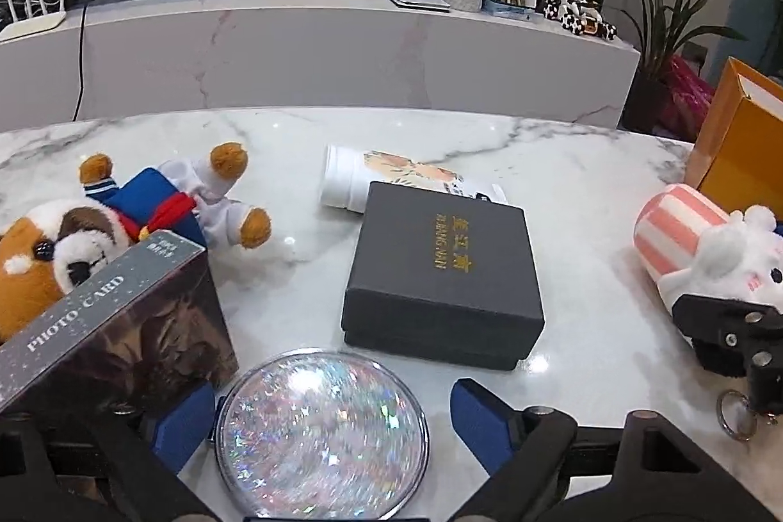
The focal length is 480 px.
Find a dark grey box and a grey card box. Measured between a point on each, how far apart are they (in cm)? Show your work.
Dark grey box: at (442, 281), depth ≈ 17.5 cm
Grey card box: at (139, 330), depth ≈ 12.3 cm
Difference in the image plane ≈ 9.4 cm
Depth difference = 17.5 − 12.3 = 5.2 cm
Distance = √(difference in the image plane² + depth difference²) = √(9.4² + 5.2²) = 10.7 cm
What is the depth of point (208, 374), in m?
0.150
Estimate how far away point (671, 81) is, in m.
1.298
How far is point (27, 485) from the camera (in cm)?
6.2
